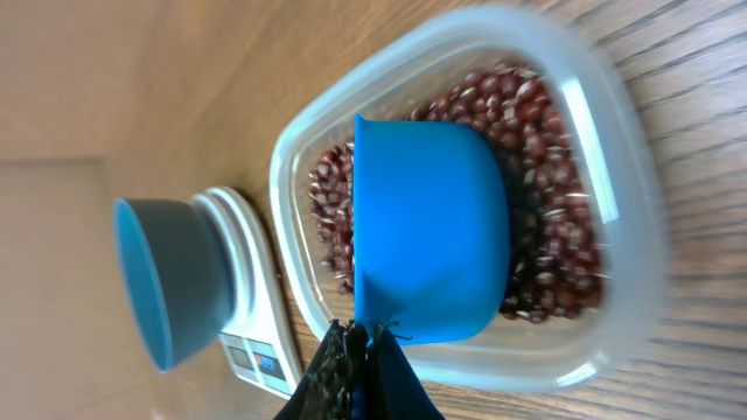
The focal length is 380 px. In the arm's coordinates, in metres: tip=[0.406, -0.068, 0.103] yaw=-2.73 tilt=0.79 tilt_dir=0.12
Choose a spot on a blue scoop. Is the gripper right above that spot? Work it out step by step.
Blue scoop: at (428, 196)
Where the gripper would land: (421, 316)
Offset right in the image ~ -0.008 m
Offset up in the image ~ 0.033 m
Image right, in the arm's axes = (cos(yaw), sin(yaw)) = (cos(-2.73), sin(-2.73)) = (-0.916, -0.400)
Image up, in the arm's axes = (-sin(yaw), cos(yaw)) = (0.400, -0.916)
Move = offset right * image right + offset up * image up = -0.008 * (-0.916, -0.400) + 0.033 * (0.400, -0.916) = (0.021, -0.027) m
Target = tip + move = (0.406, -0.068) + (0.021, -0.027) = (0.427, -0.095) m
Length of the move = sqrt(0.021**2 + (-0.027)**2) = 0.034 m
Lined up (within 0.02 m)? 0.034 >= 0.02, so no
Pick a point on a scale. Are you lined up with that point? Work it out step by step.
Scale: at (255, 334)
Where the gripper would land: (421, 316)
Offset right in the image ~ -0.259 m
Offset up in the image ~ -0.151 m
Image right, in the arm's axes = (cos(yaw), sin(yaw)) = (cos(-2.73), sin(-2.73)) = (-0.916, -0.400)
Image up, in the arm's axes = (-sin(yaw), cos(yaw)) = (0.400, -0.916)
Move = offset right * image right + offset up * image up = -0.259 * (-0.916, -0.400) + (-0.151) * (0.400, -0.916) = (0.177, 0.242) m
Target = tip + move = (0.406, -0.068) + (0.177, 0.242) = (0.583, 0.174) m
Length of the move = sqrt(0.177**2 + 0.242**2) = 0.300 m
Lined up (within 0.02 m)? 0.300 >= 0.02, so no
